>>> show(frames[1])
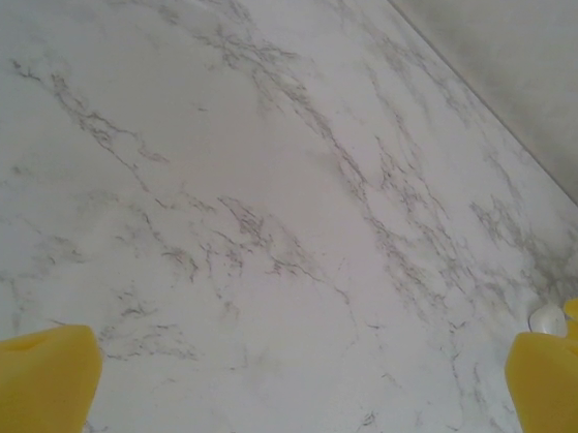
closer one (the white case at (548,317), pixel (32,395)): pixel (32,395)
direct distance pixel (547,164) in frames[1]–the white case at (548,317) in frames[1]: 11.2 inches
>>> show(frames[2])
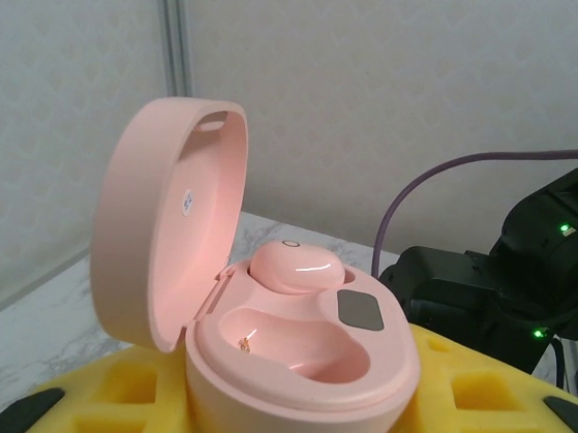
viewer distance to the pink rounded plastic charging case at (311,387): 2.1 inches
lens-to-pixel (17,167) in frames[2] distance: 21.9 inches
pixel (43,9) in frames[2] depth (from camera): 21.1 inches
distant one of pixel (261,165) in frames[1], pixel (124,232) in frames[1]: pixel (261,165) in frames[1]
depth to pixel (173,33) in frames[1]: 11.5 inches
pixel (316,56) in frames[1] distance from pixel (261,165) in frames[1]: 5.3 inches
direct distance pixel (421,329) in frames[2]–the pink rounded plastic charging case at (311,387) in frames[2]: 1.4 inches
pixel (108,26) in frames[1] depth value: 10.5 inches
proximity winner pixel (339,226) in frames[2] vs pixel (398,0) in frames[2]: pixel (398,0) in frames[2]
